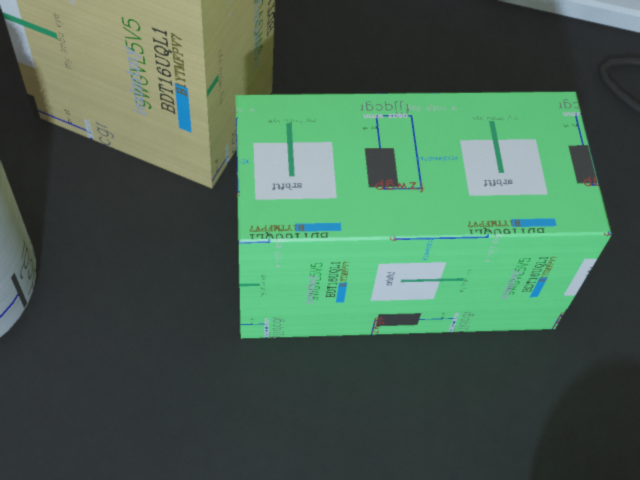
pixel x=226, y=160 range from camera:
441 mm
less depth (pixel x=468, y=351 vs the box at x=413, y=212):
The box at x=413, y=212
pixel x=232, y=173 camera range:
443 mm
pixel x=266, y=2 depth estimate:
407 mm
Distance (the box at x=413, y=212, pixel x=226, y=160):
125 mm
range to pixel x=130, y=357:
393 mm
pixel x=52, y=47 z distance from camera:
400 mm
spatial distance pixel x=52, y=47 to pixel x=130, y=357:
130 mm
